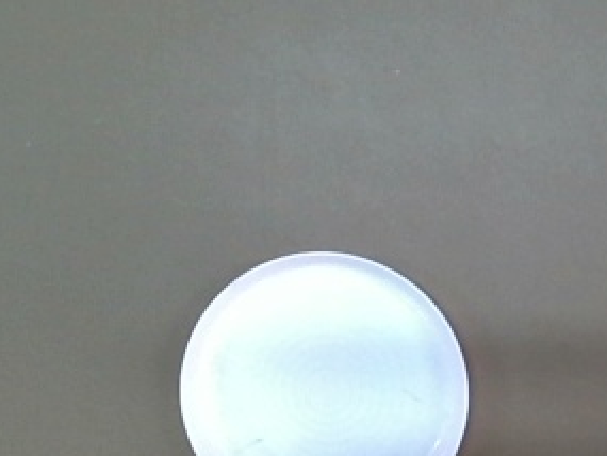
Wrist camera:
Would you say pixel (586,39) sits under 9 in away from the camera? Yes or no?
No
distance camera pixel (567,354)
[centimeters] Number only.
51
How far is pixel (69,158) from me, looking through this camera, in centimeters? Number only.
57
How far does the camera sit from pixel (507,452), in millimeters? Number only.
520
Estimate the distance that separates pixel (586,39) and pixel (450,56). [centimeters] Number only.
8
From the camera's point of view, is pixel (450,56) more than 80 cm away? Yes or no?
No
